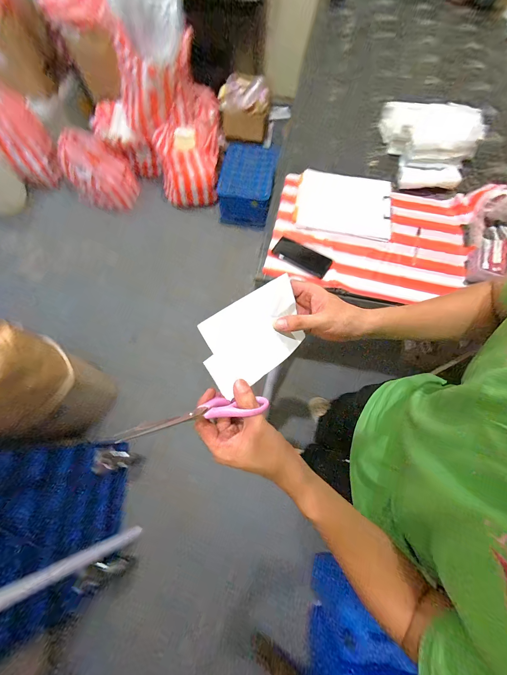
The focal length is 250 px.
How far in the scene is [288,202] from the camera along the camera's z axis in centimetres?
78.6

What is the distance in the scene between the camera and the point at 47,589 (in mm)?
877

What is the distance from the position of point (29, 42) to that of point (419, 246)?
2597 mm

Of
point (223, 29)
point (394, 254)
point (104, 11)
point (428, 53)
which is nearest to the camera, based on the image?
point (394, 254)

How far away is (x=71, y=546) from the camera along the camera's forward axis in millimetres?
946

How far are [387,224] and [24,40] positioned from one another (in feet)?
8.205

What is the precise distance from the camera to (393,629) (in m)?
0.279

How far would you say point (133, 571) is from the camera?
43.49 inches

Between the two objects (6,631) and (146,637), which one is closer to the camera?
(6,631)

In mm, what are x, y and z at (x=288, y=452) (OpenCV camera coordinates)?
(41, 137, 298)

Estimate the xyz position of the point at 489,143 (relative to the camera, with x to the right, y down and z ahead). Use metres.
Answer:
(0.851, -0.699, 0.903)

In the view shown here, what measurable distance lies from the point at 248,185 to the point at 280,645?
222.0cm

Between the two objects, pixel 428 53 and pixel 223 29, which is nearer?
pixel 428 53

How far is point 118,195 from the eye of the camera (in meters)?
1.729

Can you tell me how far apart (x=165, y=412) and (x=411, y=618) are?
1.352m

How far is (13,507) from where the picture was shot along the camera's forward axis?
0.874 meters

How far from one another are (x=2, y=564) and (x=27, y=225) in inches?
88.85

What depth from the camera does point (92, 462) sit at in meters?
1.125

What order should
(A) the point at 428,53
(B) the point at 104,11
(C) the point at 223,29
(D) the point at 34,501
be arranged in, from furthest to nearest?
(C) the point at 223,29 → (B) the point at 104,11 → (A) the point at 428,53 → (D) the point at 34,501

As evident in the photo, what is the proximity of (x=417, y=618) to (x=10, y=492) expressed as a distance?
1.228m

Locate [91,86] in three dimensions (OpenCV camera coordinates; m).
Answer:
(-1.161, -1.797, 1.792)

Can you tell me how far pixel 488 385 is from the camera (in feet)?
0.764

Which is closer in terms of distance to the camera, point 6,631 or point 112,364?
point 6,631
